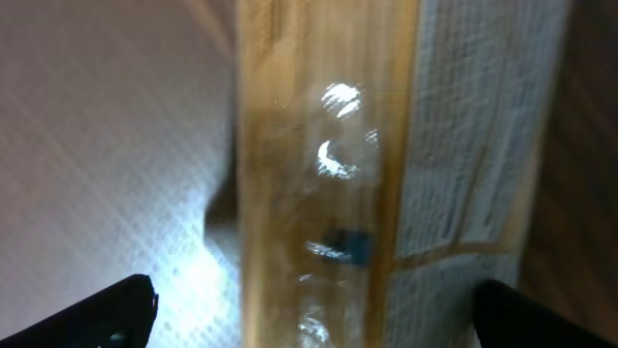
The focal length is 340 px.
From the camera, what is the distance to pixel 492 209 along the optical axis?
83 millimetres

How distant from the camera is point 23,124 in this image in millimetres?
114

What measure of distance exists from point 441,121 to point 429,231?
0.026m

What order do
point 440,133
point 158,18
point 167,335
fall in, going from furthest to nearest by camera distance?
point 167,335, point 158,18, point 440,133

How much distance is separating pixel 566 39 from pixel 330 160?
8.5 cm

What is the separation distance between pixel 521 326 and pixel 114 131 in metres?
0.129

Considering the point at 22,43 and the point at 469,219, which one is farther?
the point at 22,43

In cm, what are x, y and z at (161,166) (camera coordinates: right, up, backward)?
(-5.0, 0.2, -11.4)

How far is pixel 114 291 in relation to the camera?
8.2 centimetres

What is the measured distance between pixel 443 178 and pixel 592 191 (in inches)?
2.82

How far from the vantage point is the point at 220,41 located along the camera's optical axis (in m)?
0.106

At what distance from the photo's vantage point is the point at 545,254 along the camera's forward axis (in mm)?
114

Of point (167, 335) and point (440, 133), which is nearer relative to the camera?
point (440, 133)

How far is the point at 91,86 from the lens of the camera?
0.111m

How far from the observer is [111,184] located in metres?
0.117

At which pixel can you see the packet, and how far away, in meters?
(384, 177), 0.076 meters

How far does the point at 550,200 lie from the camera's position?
110 mm

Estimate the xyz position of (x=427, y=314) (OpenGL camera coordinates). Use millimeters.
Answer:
(30, -36, -84)
